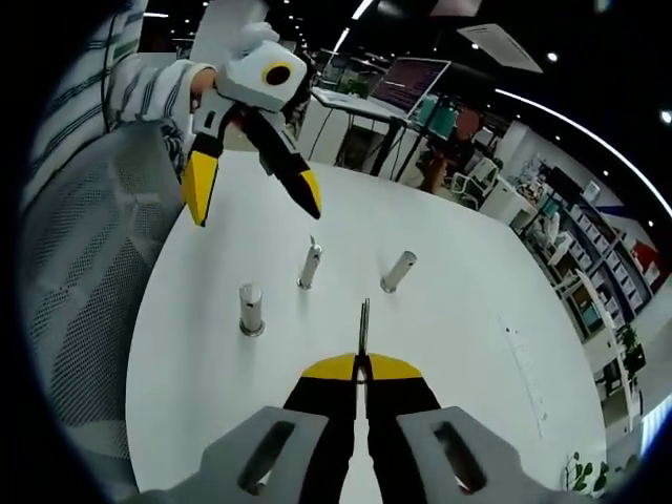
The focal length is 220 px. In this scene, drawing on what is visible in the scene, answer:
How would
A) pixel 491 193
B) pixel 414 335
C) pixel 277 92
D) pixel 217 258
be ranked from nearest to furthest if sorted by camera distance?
pixel 277 92, pixel 217 258, pixel 414 335, pixel 491 193

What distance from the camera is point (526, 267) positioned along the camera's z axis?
24.39 inches

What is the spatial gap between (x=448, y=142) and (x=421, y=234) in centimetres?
172.4

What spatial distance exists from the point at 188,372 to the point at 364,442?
18.0 cm

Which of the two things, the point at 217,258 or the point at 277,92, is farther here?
the point at 217,258

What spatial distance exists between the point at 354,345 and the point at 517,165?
236.21 inches

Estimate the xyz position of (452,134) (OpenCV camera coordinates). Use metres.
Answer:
(0.891, -1.074, 1.607)

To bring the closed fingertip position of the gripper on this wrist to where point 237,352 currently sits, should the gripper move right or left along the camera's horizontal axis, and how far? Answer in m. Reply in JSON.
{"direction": "left", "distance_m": 0.114}

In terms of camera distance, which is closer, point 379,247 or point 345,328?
point 345,328

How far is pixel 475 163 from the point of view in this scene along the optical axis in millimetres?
2744

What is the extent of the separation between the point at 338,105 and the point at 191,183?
1.606 feet

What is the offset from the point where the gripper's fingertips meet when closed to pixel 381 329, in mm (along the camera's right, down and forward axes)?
(34, 27, 136)

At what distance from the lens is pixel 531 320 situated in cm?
40.3

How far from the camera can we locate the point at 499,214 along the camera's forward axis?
2672mm

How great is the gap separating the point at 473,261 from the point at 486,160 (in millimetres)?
3105

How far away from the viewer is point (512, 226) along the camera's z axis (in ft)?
9.609

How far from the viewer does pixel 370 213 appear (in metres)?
0.439

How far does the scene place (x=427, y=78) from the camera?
457 mm

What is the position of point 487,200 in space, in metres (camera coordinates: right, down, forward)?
(2.072, -0.858, 2.842)

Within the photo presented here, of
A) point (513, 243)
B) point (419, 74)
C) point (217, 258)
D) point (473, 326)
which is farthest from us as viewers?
point (513, 243)

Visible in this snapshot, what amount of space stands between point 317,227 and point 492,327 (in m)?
0.362

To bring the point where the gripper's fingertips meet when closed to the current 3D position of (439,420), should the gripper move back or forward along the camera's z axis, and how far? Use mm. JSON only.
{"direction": "back", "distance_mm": 76}

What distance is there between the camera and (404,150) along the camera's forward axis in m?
1.856

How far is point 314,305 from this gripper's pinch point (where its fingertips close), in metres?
0.137

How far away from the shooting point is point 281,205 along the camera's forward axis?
36.3cm

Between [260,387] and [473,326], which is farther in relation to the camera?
[473,326]

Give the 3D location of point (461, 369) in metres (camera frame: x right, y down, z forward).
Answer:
(0.153, 0.156, 0.253)
